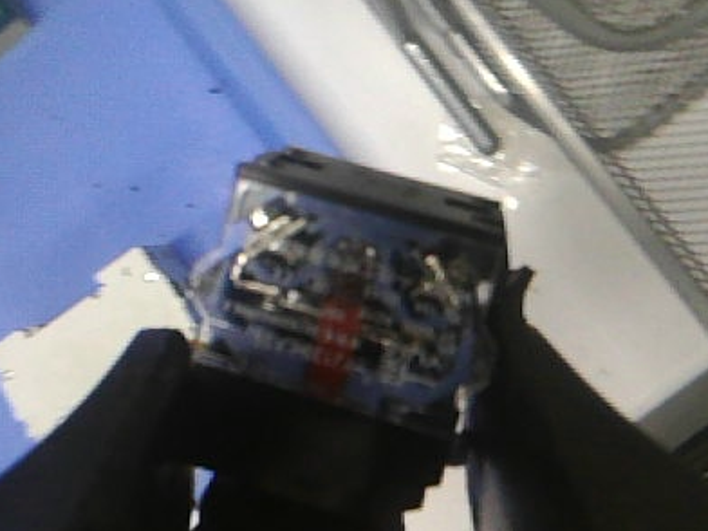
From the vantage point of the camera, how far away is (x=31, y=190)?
38.1 centimetres

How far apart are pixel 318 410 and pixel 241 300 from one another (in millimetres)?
16

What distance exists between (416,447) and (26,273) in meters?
0.313

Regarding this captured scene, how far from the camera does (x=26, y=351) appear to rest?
0.345m

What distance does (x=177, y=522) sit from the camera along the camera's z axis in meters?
0.111

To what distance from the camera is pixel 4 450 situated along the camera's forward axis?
38.6 cm

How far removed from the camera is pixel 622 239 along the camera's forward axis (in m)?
0.356

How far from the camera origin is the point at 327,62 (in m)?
0.368

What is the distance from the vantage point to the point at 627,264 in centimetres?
35.6

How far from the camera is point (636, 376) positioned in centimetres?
35.8

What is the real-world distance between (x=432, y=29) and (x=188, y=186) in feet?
0.399

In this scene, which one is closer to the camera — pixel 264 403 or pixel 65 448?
pixel 65 448

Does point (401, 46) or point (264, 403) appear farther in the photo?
point (401, 46)

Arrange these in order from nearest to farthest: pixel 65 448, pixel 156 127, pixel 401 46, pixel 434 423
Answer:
1. pixel 65 448
2. pixel 434 423
3. pixel 401 46
4. pixel 156 127

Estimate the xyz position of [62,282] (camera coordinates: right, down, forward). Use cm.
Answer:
(-12.5, 0.7, 38.1)

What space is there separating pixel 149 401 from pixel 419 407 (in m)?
0.032

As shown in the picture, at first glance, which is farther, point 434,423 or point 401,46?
point 401,46

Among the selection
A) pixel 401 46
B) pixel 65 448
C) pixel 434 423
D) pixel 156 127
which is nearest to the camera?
pixel 65 448

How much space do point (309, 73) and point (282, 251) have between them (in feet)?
0.890

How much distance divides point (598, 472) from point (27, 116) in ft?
1.151

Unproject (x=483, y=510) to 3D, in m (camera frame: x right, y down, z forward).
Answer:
(0.016, 0.030, 0.113)

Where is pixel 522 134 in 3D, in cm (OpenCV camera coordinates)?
(6.9, -5.4, 36.0)

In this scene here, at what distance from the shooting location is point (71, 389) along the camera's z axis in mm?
344
